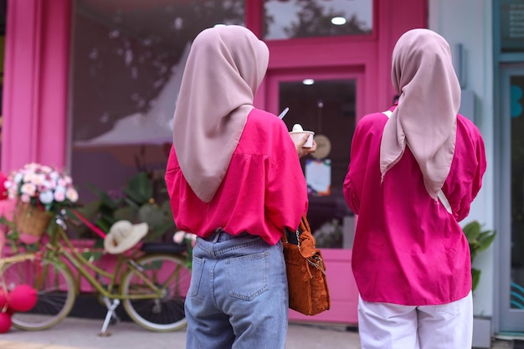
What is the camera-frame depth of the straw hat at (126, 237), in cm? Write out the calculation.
Edge pixels: (111, 254), (144, 222)
Actual span across the line of sight: about 39.7 cm
Span in pixels = sqrt((144 - 111)^2 + (254 - 222)^2) = 46 px
Focal length: about 600 px
Depth = focal length * actual span / span in pixels = 600 * 39.7 / 46 = 517.8 cm
